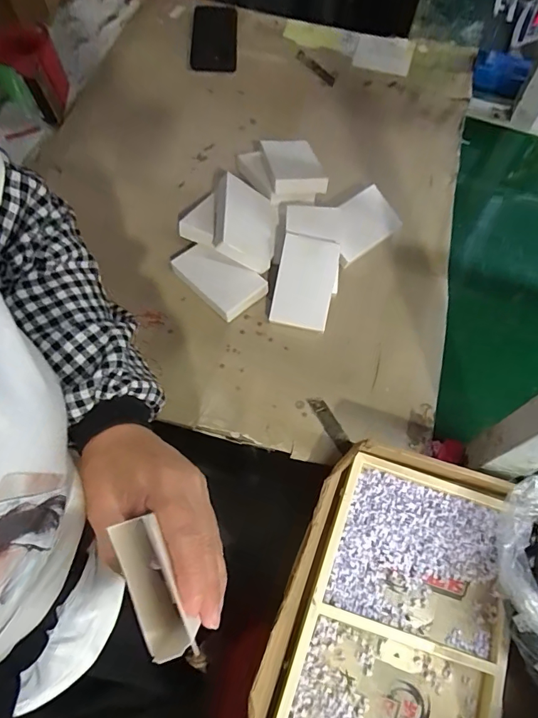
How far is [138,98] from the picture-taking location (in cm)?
81.7

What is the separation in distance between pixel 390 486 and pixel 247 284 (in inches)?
12.37

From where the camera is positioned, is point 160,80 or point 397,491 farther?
point 160,80

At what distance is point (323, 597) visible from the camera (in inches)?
15.71

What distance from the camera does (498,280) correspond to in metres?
0.622

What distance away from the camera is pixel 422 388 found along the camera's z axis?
53.3cm

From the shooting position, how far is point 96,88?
2.851 ft

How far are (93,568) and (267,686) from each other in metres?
0.194

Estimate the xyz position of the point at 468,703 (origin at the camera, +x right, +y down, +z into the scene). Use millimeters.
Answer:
(190, 328, 359)

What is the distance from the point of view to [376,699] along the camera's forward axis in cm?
36.6

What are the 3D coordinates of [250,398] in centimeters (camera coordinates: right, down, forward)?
(-1.9, 5.1, 53.2)

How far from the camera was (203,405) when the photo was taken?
53.0 cm

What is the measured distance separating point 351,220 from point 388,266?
80 millimetres

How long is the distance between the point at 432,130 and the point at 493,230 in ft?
0.682

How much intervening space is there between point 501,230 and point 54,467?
2.137ft

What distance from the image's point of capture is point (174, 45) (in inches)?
34.36

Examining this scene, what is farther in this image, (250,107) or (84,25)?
(84,25)

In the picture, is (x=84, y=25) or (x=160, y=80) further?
(x=84, y=25)

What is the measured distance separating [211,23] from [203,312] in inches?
24.99

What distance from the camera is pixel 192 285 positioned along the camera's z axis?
23.66 inches

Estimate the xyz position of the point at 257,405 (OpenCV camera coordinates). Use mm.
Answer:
(-11, 60, 526)

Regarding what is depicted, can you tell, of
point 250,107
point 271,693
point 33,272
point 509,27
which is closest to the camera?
point 33,272

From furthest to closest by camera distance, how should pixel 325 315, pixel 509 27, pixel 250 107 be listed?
pixel 509 27 → pixel 250 107 → pixel 325 315
